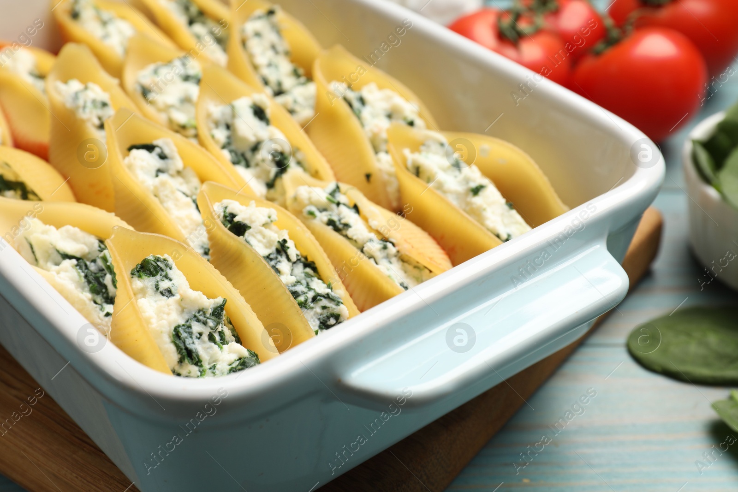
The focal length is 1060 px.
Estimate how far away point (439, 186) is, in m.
0.358
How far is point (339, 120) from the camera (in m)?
0.382
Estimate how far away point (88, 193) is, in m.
0.361
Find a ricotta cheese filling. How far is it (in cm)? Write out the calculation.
Location: (359, 233)
Edge pixels: (301, 186), (420, 281)
Apparent span = √((420 − 301)² + (281 − 186)²) = 152 px
True span ≈ 4.9 cm
Depth = focal length × true span ÷ apparent span = 1060 × 4.9 ÷ 152 = 34.2 cm
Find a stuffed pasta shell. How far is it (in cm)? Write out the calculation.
Location: (469, 189)
Edge pixels: (389, 151), (556, 216)
Apparent span = √((556 − 389)² + (216 − 151)²) = 179 px
True span ≈ 6.0 cm
Depth = focal length × true span ÷ apparent span = 1060 × 6.0 ÷ 179 = 35.5 cm
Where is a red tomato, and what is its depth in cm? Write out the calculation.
Location: (646, 80)
Edge pixels: (573, 76), (704, 82)
Apparent span = √((704 − 573)² + (82 − 76)²) = 131 px
True span ≈ 6.0 cm
Depth = focal length × true span ÷ apparent span = 1060 × 6.0 ÷ 131 = 48.5 cm
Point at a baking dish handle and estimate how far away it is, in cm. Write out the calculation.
Location: (493, 331)
Edge pixels: (351, 400), (621, 269)
Apparent span = √((621 − 351)² + (400 − 269)²) = 300 px
True span ≈ 8.0 cm
Depth = focal length × true span ÷ apparent span = 1060 × 8.0 ÷ 300 = 28.3 cm
